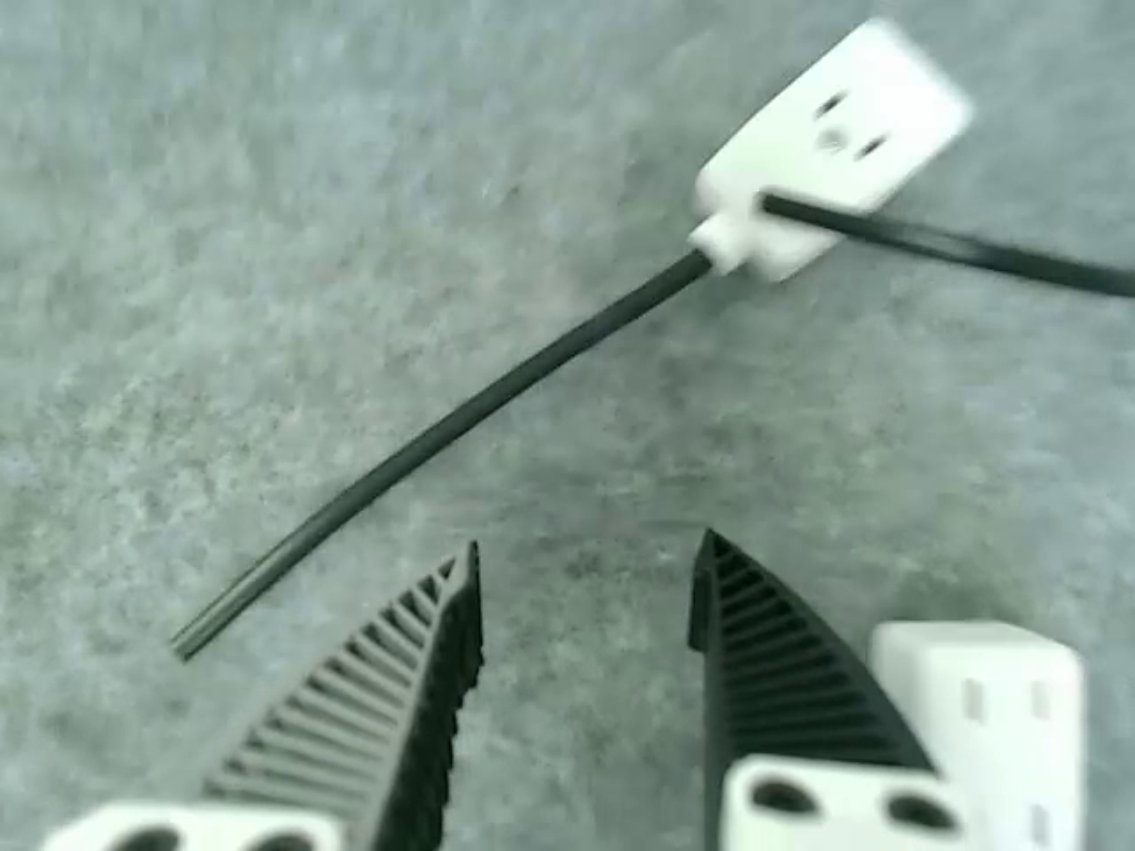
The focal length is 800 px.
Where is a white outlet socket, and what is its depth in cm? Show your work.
Location: (873, 110)
Opposite edges: (770, 102), (865, 211)
Size in the image = sqrt((865 - 770)**2 + (211 - 102)**2) = 145 px
Physical size ~ 3.0 cm
Distance from the camera = focal length * physical size / size in the image = 800 * 3.0 / 145 = 16.6 cm
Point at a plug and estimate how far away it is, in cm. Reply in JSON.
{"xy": [990, 692], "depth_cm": 13.8}
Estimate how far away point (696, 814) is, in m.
0.154
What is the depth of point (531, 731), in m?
0.155
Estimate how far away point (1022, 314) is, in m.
0.181
